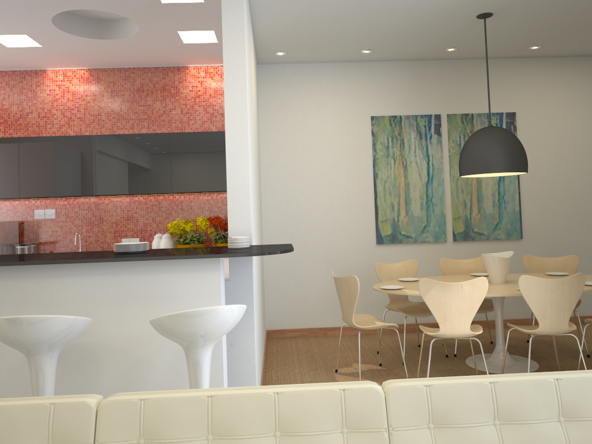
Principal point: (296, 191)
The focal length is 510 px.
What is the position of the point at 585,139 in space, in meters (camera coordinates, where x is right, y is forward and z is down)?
(3.47, 6.12, -0.63)

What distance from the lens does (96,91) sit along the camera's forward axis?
19.4ft

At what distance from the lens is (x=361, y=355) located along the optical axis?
504 centimetres

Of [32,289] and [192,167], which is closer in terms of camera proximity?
[32,289]

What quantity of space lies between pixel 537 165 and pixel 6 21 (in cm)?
577

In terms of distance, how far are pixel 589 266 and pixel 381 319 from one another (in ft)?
8.35

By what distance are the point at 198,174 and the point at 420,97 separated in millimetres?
2740

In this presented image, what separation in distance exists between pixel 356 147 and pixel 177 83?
2.23m

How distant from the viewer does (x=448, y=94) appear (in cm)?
608

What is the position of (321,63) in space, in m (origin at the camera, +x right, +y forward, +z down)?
(0.30, 6.04, -1.52)

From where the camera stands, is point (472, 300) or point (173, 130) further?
point (173, 130)

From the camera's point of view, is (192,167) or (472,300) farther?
(192,167)

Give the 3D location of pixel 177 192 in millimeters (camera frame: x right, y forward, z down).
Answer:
(-1296, 5582, 11)

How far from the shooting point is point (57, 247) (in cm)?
583

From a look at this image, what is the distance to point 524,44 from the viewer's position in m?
5.67

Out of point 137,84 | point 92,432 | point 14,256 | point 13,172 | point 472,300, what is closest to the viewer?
point 92,432

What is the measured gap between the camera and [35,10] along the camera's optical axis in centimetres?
430

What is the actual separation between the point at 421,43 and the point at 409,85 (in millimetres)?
655

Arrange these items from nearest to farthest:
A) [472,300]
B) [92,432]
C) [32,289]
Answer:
[92,432] < [32,289] < [472,300]

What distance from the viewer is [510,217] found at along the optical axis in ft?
19.7

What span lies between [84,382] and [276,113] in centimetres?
389

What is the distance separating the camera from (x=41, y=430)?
4.46 feet

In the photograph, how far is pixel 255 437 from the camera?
1.37 m
